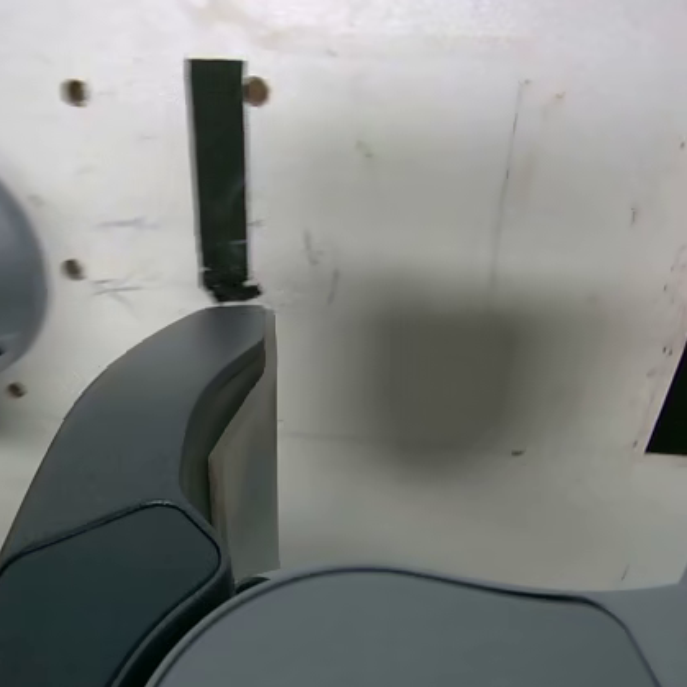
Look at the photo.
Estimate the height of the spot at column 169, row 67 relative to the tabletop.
0.0 cm

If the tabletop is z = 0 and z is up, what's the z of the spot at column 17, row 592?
19.4 cm

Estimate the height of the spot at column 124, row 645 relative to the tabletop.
20.0 cm

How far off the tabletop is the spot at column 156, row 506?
18.2 cm

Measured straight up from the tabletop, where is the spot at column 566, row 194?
0.0 cm

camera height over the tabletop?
23.9 cm

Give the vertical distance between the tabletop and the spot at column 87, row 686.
20.4 cm

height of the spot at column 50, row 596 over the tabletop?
19.5 cm

